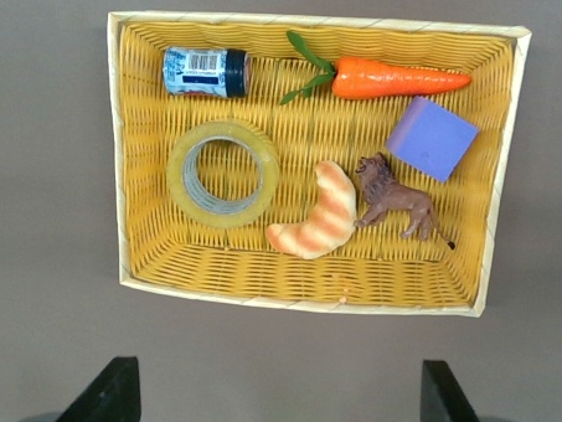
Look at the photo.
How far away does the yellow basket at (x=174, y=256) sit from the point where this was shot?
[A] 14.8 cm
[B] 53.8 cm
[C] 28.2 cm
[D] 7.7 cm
[B] 53.8 cm

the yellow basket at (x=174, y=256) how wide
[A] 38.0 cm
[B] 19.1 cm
[A] 38.0 cm

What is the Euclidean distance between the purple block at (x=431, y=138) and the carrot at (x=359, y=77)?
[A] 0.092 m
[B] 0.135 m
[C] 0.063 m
[A] 0.092 m

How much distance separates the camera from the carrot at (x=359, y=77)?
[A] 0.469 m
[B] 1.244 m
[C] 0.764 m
[A] 0.469 m

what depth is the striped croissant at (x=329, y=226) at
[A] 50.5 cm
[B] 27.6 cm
[A] 50.5 cm

